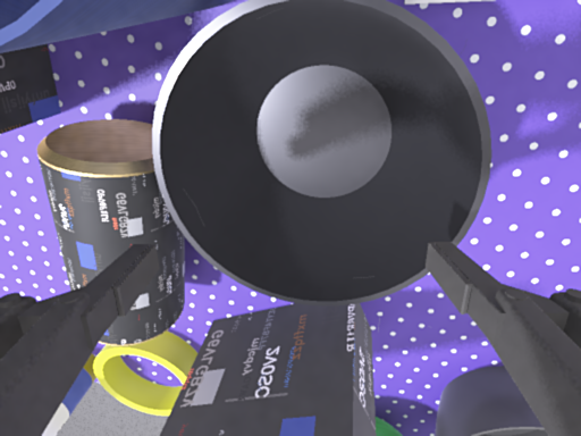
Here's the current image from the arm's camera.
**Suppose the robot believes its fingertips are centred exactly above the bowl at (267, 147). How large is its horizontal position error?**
0.019 m

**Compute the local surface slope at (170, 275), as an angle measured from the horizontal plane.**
75°

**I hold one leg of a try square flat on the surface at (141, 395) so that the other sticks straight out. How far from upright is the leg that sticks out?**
90°

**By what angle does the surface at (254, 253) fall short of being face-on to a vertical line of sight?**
72°

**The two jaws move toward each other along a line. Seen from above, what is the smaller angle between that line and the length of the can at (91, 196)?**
81°

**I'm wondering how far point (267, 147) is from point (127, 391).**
0.277 m

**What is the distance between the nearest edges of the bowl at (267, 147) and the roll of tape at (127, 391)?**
0.156 m

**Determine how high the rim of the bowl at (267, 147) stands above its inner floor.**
0.058 m

